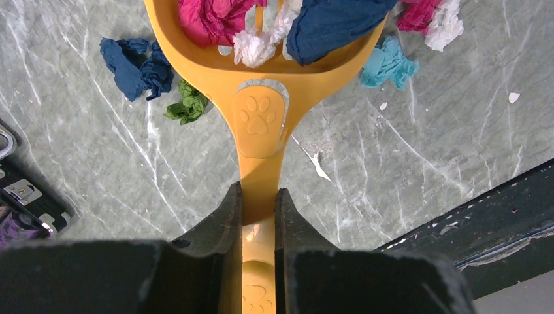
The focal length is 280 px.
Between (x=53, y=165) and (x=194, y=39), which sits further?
(x=53, y=165)

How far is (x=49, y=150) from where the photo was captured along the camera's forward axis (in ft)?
1.08

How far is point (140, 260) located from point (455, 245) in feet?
1.14

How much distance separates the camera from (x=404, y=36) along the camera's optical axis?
0.23 meters

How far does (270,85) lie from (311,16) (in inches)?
1.18

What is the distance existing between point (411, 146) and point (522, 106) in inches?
3.69

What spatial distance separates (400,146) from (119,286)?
0.27m

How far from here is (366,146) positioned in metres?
0.27

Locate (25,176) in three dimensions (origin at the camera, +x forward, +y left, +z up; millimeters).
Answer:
(344, 310, -22)

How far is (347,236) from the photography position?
31.9 centimetres

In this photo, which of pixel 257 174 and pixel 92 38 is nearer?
pixel 257 174

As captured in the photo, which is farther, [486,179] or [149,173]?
[149,173]

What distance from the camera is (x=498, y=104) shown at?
0.24 meters

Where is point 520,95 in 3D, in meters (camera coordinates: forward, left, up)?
(0.237, -0.207, 0.053)

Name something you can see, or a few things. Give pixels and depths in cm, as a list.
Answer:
- tabletop [424, 171]: 27.5 cm
- scoop [261, 124]: 10.9 cm

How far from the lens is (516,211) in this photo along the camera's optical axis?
0.28 metres

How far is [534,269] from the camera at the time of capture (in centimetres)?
29.7

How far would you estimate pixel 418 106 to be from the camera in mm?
252
